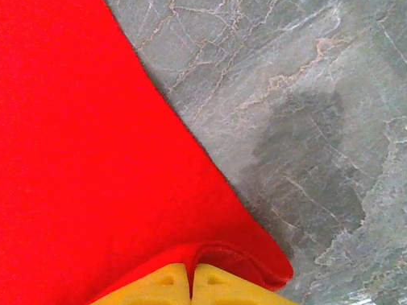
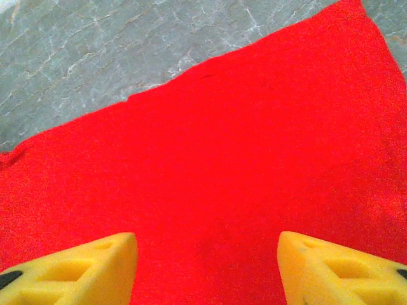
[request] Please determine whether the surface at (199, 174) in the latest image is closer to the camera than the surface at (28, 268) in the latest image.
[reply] no
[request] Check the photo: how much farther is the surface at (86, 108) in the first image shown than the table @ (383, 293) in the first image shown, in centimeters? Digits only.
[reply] 2.3
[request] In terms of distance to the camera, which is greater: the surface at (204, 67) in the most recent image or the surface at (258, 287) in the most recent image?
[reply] surface at (204, 67) in the most recent image
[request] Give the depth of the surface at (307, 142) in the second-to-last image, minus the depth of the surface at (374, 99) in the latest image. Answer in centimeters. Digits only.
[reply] -2.9
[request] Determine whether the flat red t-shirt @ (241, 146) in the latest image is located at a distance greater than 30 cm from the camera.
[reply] no
